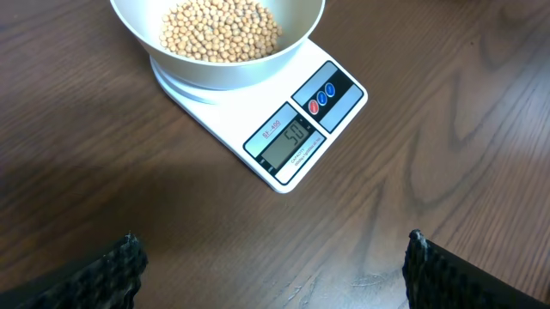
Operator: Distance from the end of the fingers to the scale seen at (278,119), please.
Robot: 19.1 cm.
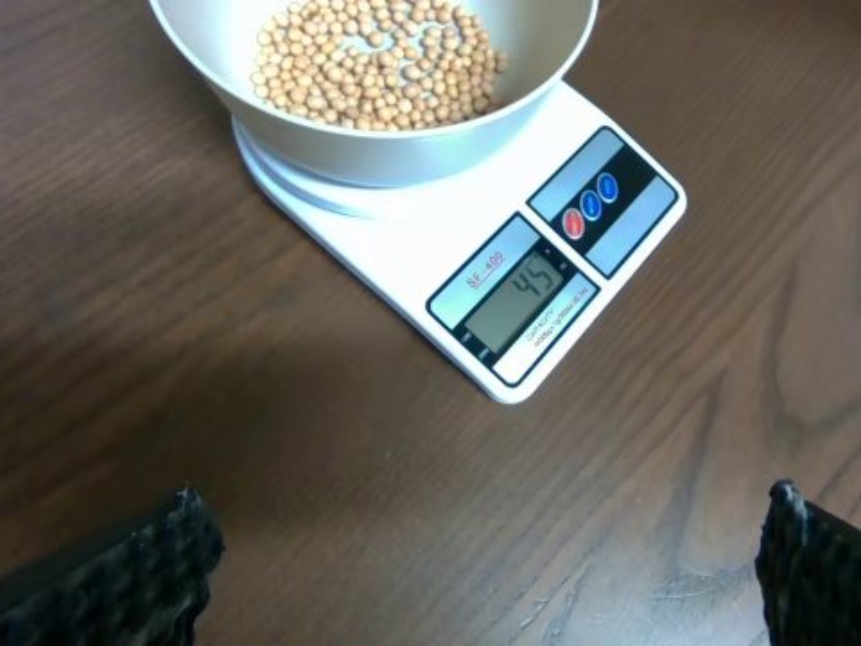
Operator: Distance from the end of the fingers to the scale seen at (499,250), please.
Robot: 19.1 cm.
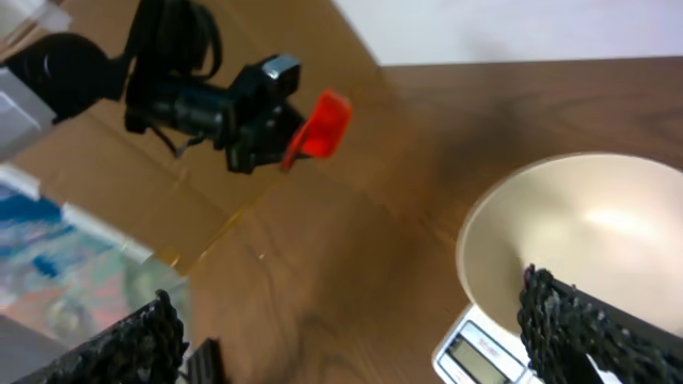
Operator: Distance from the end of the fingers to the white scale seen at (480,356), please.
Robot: 28.8 cm.
